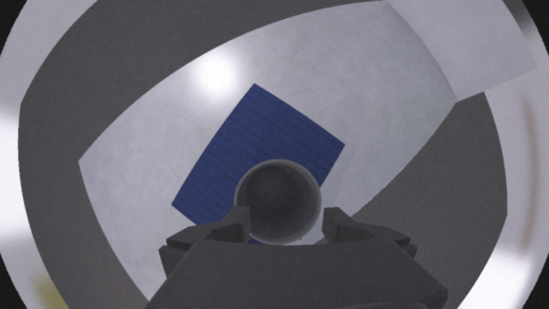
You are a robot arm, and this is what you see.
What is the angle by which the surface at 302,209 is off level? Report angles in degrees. About 90 degrees
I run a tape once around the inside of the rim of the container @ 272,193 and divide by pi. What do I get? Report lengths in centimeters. About 13.1cm
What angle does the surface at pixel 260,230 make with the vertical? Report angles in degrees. About 0 degrees
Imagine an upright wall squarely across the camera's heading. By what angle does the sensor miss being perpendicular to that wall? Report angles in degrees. About 7 degrees
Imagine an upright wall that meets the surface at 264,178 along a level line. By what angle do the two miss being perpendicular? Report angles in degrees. About 0 degrees
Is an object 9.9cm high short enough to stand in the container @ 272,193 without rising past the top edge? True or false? True
